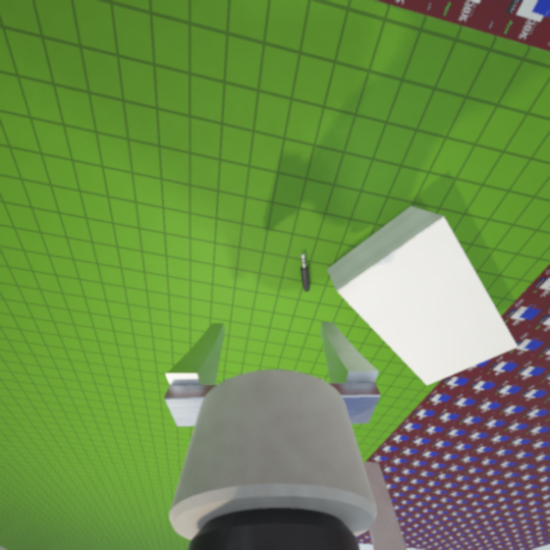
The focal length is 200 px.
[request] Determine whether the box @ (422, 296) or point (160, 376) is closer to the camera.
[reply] The box @ (422, 296)
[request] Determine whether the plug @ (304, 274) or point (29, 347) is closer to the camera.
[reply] The plug @ (304, 274)
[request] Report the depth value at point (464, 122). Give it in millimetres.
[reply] Around 138 mm
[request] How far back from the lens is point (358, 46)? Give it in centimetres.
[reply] Around 12.2 cm
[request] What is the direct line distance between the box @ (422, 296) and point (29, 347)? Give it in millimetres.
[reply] Around 440 mm
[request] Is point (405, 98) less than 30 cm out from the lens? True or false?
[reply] True
